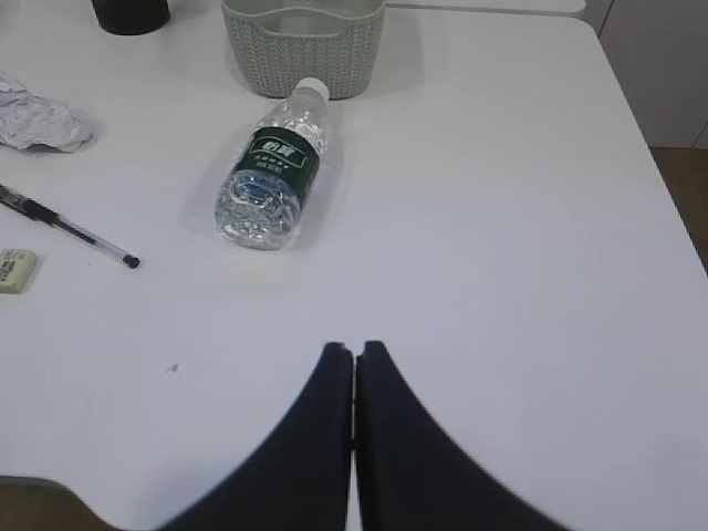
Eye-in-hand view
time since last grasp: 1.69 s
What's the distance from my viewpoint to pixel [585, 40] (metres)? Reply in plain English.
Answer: It's 0.634 meters away.
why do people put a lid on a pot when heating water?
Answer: The lid keeps heat and steam in, so the water boils faster.
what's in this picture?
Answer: A white table with a plastic bottle lying on its side, a basket, a pen, a crumpled white wad and a few other small items, with dark gripper fingers at the bottom edge.
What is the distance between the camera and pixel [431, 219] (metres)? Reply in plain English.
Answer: 0.452 meters or so.
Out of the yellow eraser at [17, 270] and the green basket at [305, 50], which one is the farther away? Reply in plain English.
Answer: That's the green basket.
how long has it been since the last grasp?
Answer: It's been 1.69 s since the last grasp.
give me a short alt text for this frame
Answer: Gripper over a cluttered white tabletop
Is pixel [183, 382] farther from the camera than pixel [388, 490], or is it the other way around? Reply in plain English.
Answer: Pixel [183, 382].
